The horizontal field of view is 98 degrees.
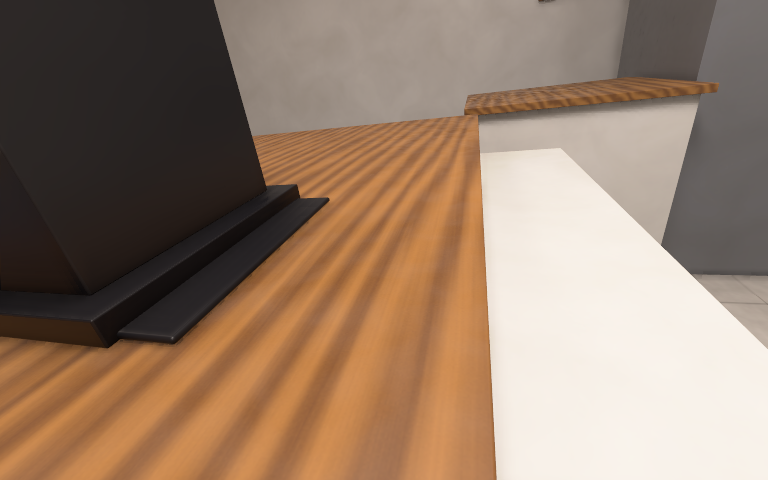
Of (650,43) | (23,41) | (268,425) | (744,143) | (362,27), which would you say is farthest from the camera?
(362,27)

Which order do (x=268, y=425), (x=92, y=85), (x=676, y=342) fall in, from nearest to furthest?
(x=268, y=425) → (x=92, y=85) → (x=676, y=342)

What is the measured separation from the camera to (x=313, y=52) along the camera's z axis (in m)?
2.752

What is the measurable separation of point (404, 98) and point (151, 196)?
8.741ft

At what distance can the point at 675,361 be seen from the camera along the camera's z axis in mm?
308

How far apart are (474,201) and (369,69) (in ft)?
8.531

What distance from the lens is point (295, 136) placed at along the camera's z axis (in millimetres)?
1404

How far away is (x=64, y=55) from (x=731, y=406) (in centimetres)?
61.6

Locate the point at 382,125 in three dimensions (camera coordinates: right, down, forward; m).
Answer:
(-0.006, -0.472, 1.383)

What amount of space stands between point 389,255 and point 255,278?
146 mm

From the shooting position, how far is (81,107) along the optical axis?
0.972 ft

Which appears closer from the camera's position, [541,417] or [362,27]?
[541,417]

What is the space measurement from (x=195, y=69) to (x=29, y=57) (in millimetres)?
175

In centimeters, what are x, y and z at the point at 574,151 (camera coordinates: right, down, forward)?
(78.8, -36.6, 138.8)

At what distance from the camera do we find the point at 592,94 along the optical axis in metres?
1.301

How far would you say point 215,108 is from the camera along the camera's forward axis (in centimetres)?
44.9

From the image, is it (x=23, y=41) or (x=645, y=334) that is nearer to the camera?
(x=23, y=41)

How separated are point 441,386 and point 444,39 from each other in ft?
9.225

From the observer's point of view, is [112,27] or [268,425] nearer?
[268,425]

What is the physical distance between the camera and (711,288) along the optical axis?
1.540 meters

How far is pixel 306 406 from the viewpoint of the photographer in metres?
0.206

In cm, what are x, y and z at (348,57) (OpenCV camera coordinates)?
(-28.6, -147.2, 270.6)

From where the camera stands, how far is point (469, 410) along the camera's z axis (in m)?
0.191
